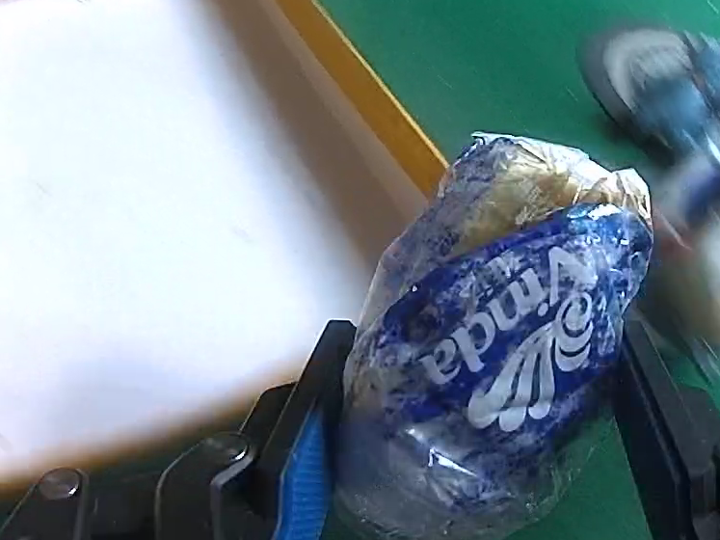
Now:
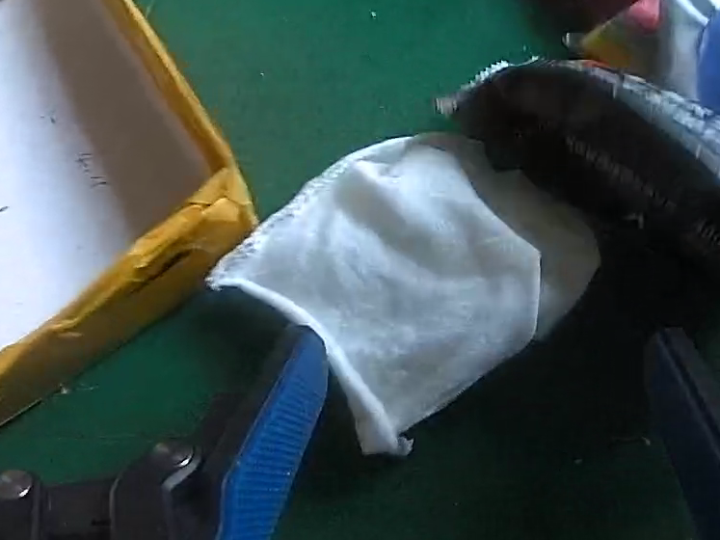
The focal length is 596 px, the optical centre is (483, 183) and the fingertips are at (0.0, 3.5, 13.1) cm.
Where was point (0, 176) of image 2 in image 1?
[223, 192]
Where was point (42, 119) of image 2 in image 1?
[263, 154]
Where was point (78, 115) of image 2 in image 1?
[299, 161]
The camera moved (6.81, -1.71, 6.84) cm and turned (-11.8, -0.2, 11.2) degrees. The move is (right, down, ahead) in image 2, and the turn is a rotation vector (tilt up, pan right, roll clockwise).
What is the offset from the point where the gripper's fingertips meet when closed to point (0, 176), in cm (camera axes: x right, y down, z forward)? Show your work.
Same point in image 1: (223, 192)
Lens distortion: too large to triangulate
Depth ≈ 16.7 cm
Right of the camera ≈ -17.9 cm
Down from the camera ≈ -0.2 cm
Offset = (right, down, depth) - fingertips = (-17.9, -0.2, 16.7) - (0.0, 3.5, 13.1) = (-17.9, -3.7, 3.6) cm
Between the fingers? no
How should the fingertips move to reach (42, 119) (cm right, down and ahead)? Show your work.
Same point in image 1: (263, 154)
Lens distortion: too large to triangulate
Depth ≈ 18.4 cm
Right of the camera ≈ -17.1 cm
Down from the camera ≈ -2.5 cm
Offset = (right, down, depth) - fingertips = (-17.1, -2.5, 18.4) - (0.0, 3.5, 13.1) = (-17.1, -6.0, 5.3) cm
Between the fingers? no
